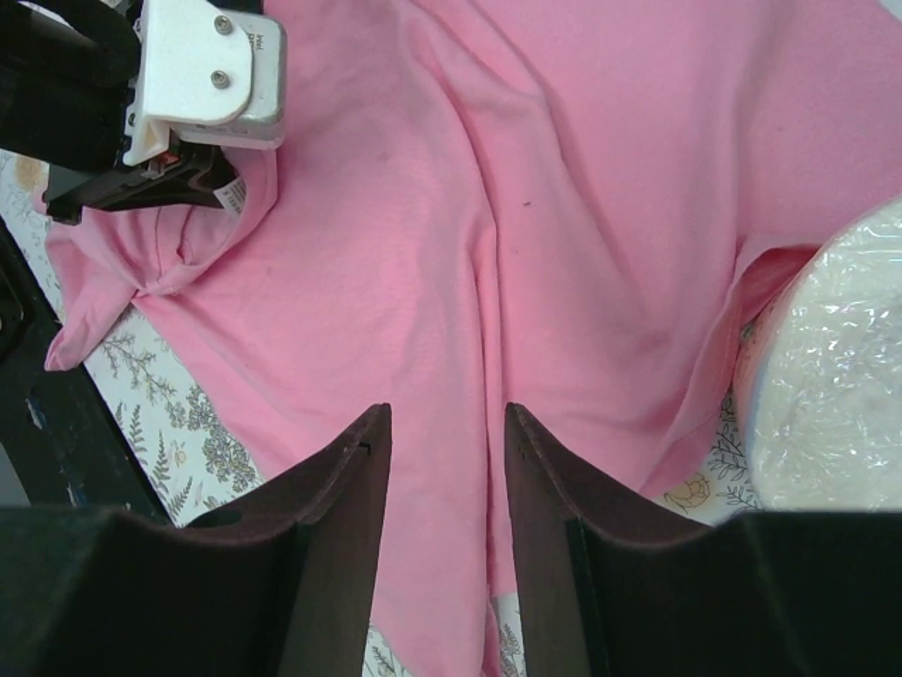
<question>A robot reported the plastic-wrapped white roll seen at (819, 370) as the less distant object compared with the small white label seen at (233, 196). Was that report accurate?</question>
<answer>yes</answer>
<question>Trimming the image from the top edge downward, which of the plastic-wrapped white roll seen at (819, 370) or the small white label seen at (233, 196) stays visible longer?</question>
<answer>the plastic-wrapped white roll</answer>
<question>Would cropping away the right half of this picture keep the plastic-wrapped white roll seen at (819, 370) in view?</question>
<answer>no</answer>
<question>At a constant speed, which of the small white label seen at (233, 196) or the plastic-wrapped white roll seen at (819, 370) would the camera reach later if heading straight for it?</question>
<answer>the small white label</answer>
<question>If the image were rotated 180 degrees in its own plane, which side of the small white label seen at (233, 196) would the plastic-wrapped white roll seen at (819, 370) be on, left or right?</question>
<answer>left</answer>
